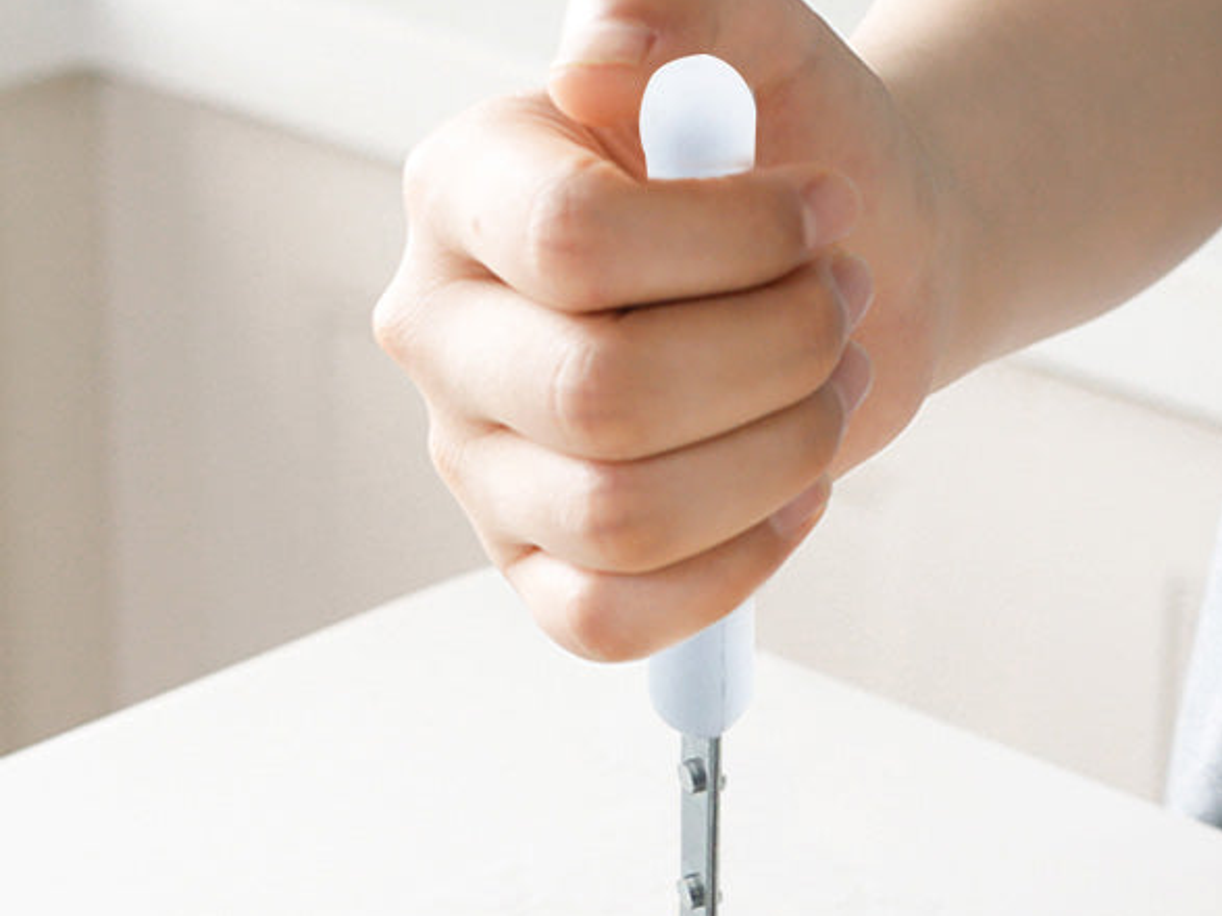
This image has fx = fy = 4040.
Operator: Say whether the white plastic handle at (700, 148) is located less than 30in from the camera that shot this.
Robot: Yes
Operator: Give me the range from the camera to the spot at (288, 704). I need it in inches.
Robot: 36.8in
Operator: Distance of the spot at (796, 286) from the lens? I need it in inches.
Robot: 25.6in
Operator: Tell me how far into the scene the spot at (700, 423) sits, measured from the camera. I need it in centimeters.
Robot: 64.7cm
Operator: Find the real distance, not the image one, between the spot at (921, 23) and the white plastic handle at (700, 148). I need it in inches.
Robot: 9.8in
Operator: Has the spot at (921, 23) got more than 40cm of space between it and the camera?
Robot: Yes
